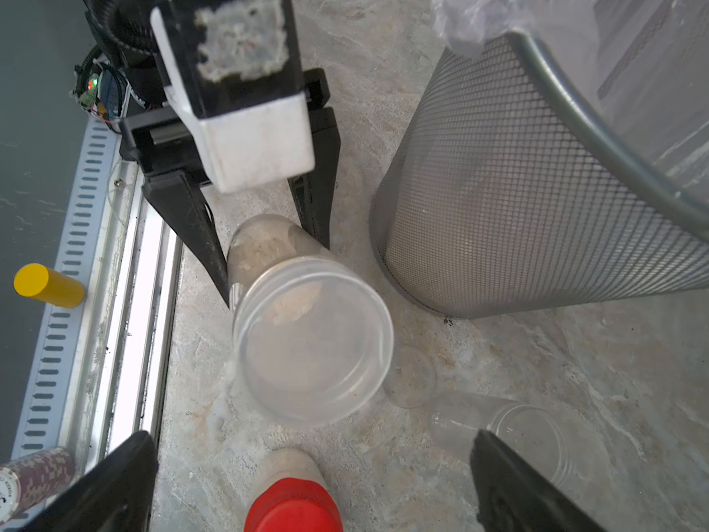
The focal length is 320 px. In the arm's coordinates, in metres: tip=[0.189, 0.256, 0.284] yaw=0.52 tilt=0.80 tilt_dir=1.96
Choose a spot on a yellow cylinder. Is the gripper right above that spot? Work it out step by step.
Yellow cylinder: pixel (44, 285)
Spot straight below the gripper: (274, 397)
Offset right in the picture ≈ -0.220 m
Offset up in the picture ≈ 0.094 m
Picture right, in the arm's axes = (cos(yaw), sin(yaw)) = (cos(0.52), sin(0.52)) = (0.868, 0.497)
Picture up, in the arm's axes = (-sin(yaw), cos(yaw)) = (-0.497, 0.868)
Move = offset right · picture right + offset up · picture up = -0.220 · (0.868, 0.497) + 0.094 · (-0.497, 0.868) = (-0.238, -0.028) m
New position = tip + move = (0.189, 0.256) + (-0.238, -0.028) = (-0.049, 0.228) m
Distance to move = √((-0.238)² + (-0.028)²) = 0.240 m
Lined up (within 0.02 m)? 0.240 ≥ 0.02, so no
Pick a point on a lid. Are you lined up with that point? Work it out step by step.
Lid: pixel (297, 504)
Spot straight below the gripper: (274, 397)
Offset right in the picture ≈ 0.013 m
Offset up in the picture ≈ -0.058 m
Picture right, in the arm's axes = (cos(yaw), sin(yaw)) = (cos(0.52), sin(0.52)) = (0.868, 0.497)
Picture up, in the arm's axes = (-sin(yaw), cos(yaw)) = (-0.497, 0.868)
Move = offset right · picture right + offset up · picture up = 0.013 · (0.868, 0.497) + (-0.058) · (-0.497, 0.868) = (0.040, -0.044) m
New position = tip + move = (0.189, 0.256) + (0.040, -0.044) = (0.229, 0.212) m
Distance to move = √(0.040² + (-0.044)²) = 0.059 m
Lined up (within 0.02 m)? 0.059 ≥ 0.02, so no
